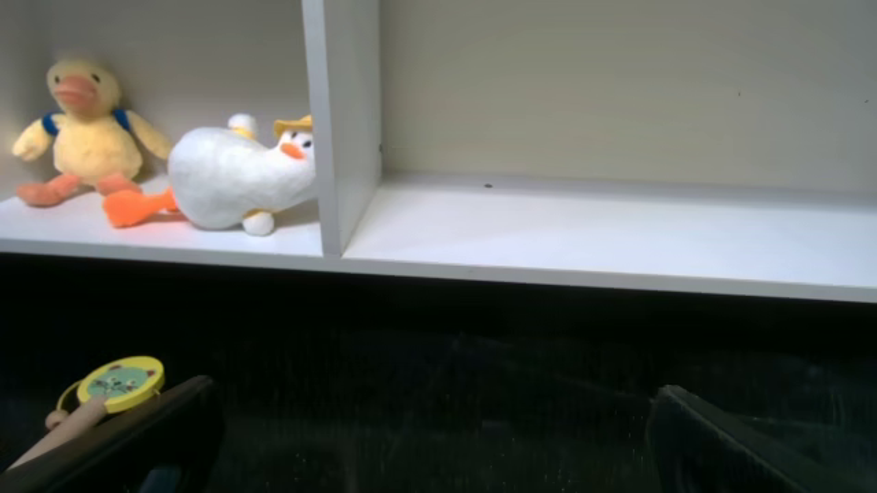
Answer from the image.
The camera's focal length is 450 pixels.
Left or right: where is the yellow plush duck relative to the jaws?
Left
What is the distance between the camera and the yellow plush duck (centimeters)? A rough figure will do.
38 cm
